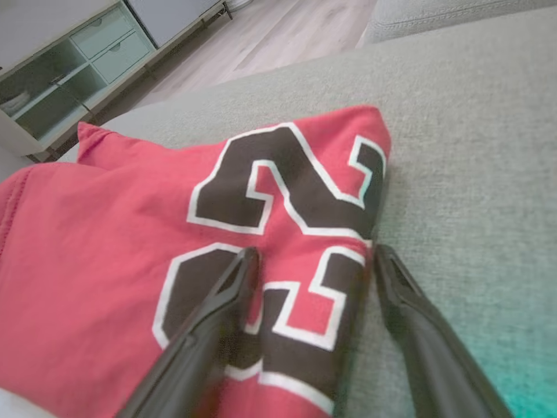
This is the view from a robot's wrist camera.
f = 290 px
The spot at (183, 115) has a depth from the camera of 0.288 meters.
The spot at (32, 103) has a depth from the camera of 1.568 meters.
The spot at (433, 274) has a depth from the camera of 0.082 meters.
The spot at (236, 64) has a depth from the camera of 1.684 meters.
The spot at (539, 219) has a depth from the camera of 0.077 meters.
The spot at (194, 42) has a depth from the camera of 2.547 meters.
